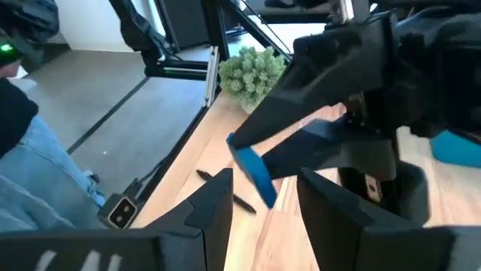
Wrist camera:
Horizontal alignment with the teal bin at (455, 150) requires moving which way, left or right?

right

how far in front of the tool tip is the blue eraser at (249, 162), along the approach

0.8 centimetres

wrist cam: the blue eraser at (249, 162) above or below the jaws' center line, how far

0.4 centimetres up

